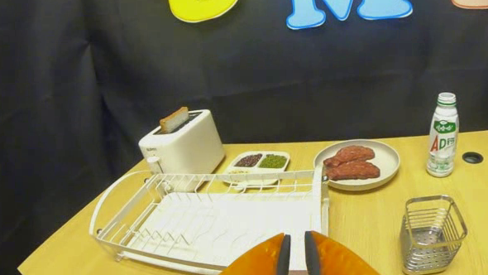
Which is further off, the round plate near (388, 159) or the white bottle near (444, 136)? Probably the round plate.
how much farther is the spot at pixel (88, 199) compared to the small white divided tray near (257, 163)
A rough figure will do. I'd say 32 cm.
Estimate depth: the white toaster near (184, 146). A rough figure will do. About 65 cm.
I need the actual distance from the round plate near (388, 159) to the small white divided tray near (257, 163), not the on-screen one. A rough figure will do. That's roughly 34 cm.
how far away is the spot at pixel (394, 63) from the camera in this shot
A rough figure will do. Somewhere near 63 cm.
